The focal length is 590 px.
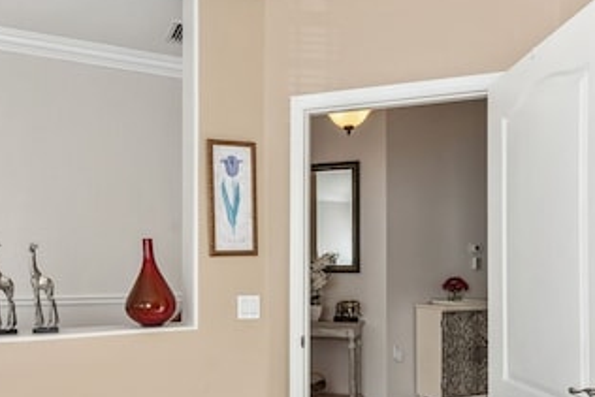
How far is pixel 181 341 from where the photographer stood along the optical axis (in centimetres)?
249

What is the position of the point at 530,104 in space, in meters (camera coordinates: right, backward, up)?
(0.79, -2.10, 0.31)

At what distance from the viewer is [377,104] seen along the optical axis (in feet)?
8.68

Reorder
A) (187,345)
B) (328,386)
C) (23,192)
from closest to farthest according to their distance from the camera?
1. (187,345)
2. (23,192)
3. (328,386)

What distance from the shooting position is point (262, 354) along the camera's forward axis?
2655 millimetres

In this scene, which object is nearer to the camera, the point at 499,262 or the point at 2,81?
the point at 499,262

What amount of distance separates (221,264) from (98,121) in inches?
71.3

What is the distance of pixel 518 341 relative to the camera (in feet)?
6.91

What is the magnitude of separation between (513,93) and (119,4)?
7.08 feet

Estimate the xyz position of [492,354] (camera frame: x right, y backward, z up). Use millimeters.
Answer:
(766, -2285, -621)

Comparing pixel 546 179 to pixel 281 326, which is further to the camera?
pixel 281 326

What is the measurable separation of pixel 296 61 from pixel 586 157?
142 cm

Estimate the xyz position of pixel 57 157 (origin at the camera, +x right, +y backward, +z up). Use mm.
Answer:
(-1546, -3758, 255)

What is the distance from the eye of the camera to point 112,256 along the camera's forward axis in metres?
3.88

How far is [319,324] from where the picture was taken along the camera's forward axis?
4709 millimetres

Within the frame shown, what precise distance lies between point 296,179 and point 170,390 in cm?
109

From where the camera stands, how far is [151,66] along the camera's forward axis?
4.10 metres

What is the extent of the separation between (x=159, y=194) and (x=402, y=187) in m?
2.08

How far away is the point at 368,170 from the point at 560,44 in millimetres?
3120

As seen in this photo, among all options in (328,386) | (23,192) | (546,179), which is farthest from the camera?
(328,386)

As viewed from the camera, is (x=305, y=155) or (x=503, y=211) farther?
(x=305, y=155)

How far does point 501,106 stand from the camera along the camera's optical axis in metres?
2.31

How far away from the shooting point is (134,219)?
399 cm
